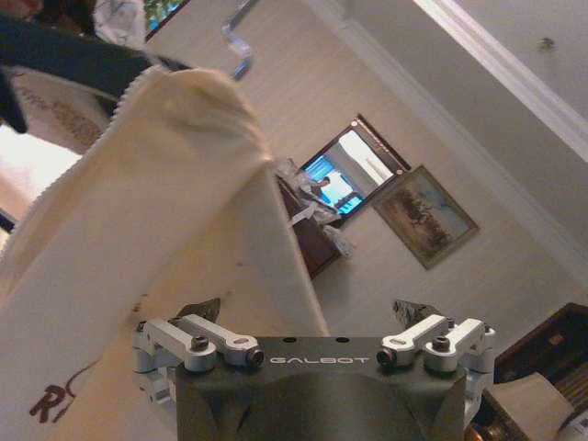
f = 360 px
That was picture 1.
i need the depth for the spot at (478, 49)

Roughly 2.54 metres.

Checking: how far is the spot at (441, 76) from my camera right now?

Roughly 3.10 metres.

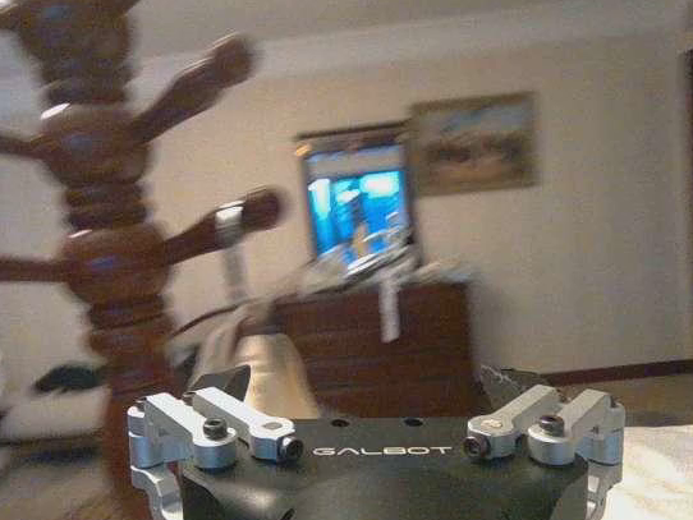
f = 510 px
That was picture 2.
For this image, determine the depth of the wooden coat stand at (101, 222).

Roughly 0.38 metres.

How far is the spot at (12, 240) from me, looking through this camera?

Roughly 3.55 metres.

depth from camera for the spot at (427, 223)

Roughly 3.44 metres.

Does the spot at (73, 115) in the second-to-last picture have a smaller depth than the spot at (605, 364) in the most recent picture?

Yes.

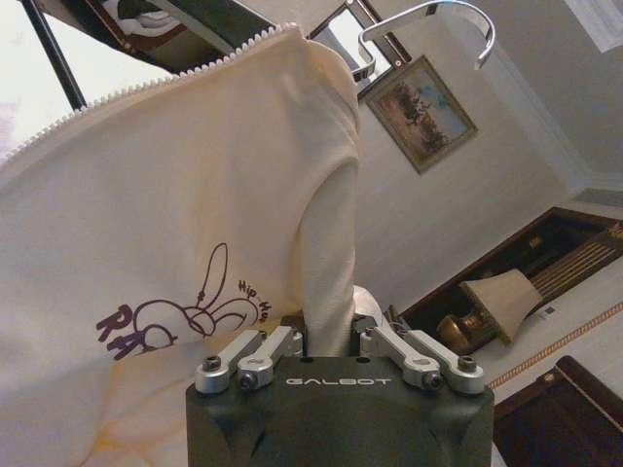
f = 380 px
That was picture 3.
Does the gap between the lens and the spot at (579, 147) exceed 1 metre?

Yes.

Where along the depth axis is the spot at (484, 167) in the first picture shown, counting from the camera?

Roughly 3.39 metres.

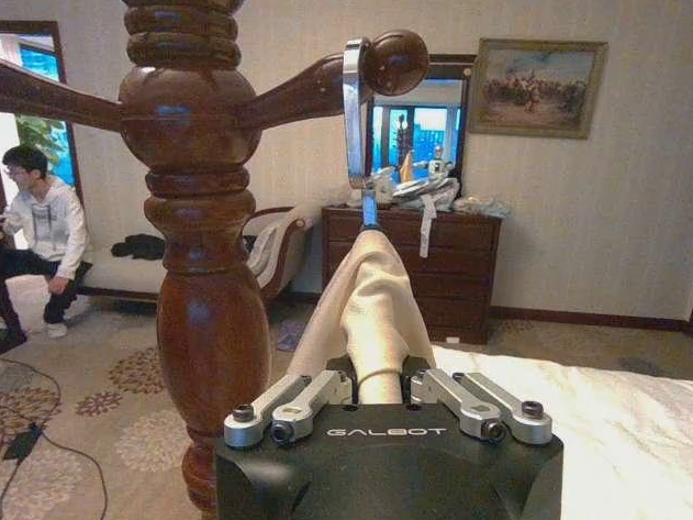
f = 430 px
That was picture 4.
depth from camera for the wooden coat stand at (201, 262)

Roughly 0.29 metres.

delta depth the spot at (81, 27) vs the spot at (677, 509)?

Roughly 2.42 metres.

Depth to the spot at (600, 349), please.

Roughly 2.98 metres.

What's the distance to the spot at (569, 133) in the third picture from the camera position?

Roughly 3.17 metres.

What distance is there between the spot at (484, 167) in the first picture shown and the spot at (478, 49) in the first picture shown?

Roughly 1.22 metres.

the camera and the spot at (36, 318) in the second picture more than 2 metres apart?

Yes.

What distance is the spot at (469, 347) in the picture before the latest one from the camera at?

Roughly 2.34 metres.

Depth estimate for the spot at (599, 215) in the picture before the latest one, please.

Roughly 2.78 metres.

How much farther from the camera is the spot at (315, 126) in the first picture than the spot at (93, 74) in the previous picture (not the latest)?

2.88 metres.

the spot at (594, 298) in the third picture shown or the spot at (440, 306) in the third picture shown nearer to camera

The spot at (594, 298) in the third picture shown.

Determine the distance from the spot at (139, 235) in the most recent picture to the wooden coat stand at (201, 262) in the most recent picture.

Roughly 3.76 metres.

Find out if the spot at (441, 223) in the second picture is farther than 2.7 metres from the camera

Yes.

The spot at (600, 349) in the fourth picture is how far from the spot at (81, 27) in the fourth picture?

Roughly 4.49 metres.

